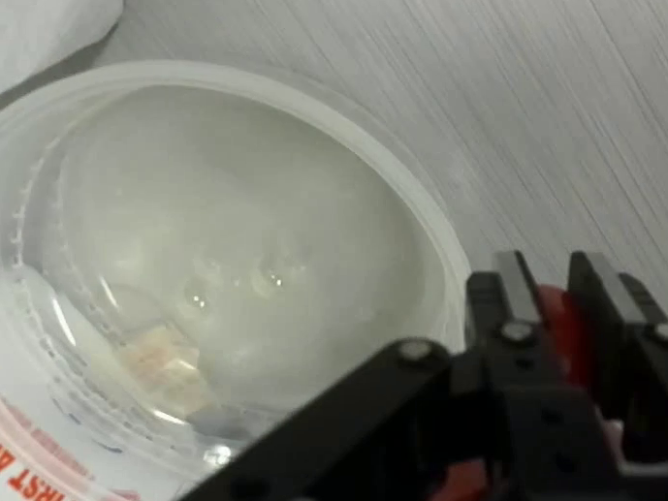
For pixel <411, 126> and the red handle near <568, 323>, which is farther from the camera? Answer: pixel <411, 126>
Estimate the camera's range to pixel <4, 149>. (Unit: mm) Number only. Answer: 331
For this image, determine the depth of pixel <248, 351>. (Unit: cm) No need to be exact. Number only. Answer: 44
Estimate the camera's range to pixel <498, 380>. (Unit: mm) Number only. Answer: 112
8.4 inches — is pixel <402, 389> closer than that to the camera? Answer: Yes.
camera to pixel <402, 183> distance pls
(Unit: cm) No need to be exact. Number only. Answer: 30
